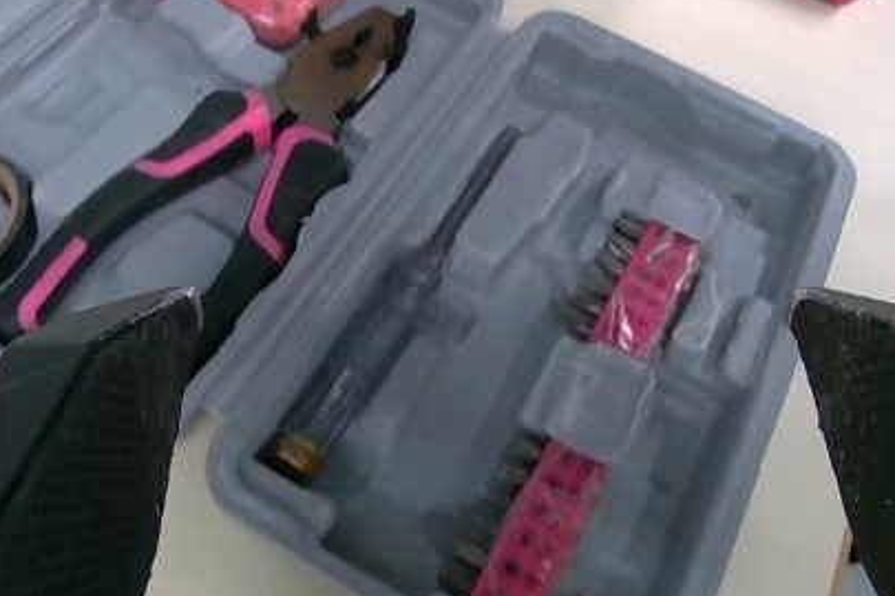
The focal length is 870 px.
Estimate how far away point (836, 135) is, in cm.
31.1
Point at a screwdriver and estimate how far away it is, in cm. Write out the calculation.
Location: (376, 338)
Edges: (375, 285), (419, 315)
Apparent span = √((419 - 375)² + (315 - 285)²) = 53 px
Actual span ≈ 1.4 cm
Distance = focal length · actual span / apparent span = 870 · 1.4 / 53 = 23.0 cm
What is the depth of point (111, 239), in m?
0.234
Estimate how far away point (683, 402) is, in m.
0.235
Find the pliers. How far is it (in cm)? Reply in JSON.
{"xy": [292, 118], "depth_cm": 26.4}
